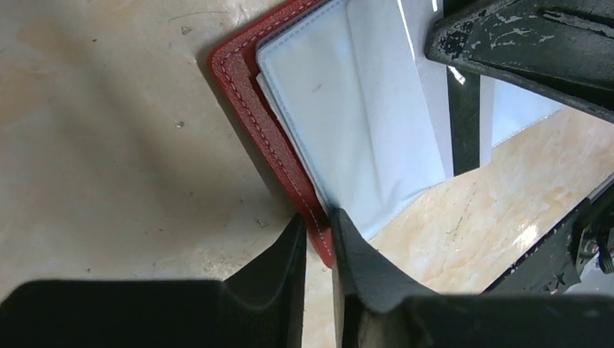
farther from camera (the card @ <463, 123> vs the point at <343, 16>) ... the card @ <463, 123>
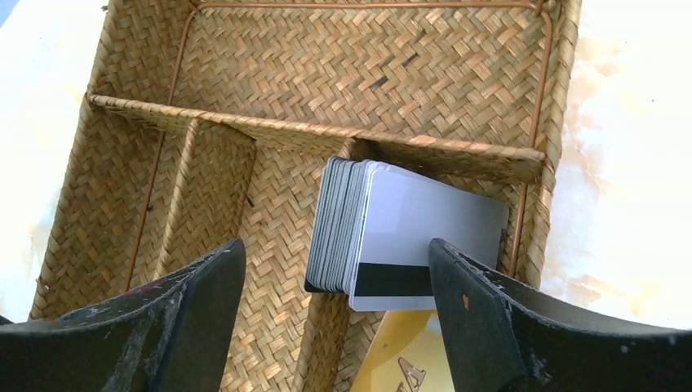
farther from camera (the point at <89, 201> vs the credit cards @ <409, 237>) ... the point at <89, 201>
